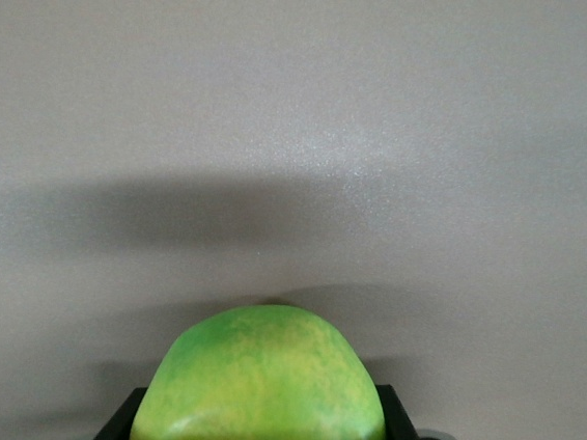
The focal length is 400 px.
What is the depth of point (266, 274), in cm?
16.8
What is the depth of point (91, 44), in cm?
15.3
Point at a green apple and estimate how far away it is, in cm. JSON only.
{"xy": [261, 407], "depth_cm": 10.5}
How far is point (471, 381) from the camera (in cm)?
17.8
